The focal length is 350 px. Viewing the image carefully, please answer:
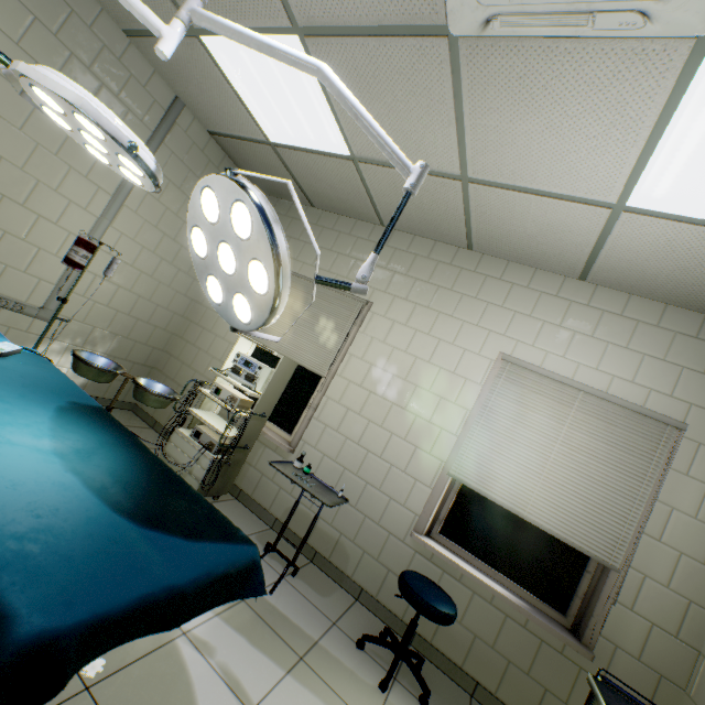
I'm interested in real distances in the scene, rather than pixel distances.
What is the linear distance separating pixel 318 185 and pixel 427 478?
313 centimetres

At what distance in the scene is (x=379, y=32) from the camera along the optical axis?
1910 millimetres

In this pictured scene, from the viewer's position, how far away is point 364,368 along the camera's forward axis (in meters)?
3.55

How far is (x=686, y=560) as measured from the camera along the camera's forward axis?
236 cm

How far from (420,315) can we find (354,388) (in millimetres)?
977

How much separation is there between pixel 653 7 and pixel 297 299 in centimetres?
330

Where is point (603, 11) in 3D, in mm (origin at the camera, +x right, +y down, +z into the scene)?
(941, -1281, 1324)

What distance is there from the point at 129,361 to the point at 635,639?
5.22 metres

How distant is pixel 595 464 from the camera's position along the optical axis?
2.64 metres

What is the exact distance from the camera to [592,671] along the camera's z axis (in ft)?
7.76

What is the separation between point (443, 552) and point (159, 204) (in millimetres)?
4348

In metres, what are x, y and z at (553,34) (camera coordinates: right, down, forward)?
(0.85, -1.34, 1.48)

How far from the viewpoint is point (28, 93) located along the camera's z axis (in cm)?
160

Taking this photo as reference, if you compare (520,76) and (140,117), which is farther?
(140,117)

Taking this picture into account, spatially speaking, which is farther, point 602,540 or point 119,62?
point 119,62

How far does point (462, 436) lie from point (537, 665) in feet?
5.29

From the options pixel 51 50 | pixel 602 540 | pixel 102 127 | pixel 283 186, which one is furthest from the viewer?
pixel 283 186

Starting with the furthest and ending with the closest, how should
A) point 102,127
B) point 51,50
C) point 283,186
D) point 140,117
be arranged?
point 283,186, point 140,117, point 51,50, point 102,127

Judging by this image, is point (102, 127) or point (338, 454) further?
point (338, 454)

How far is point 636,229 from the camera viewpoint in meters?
2.27

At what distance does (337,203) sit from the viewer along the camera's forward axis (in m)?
3.93

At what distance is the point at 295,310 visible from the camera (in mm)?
3988

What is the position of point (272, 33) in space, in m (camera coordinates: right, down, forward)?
(-0.51, -2.05, 2.26)
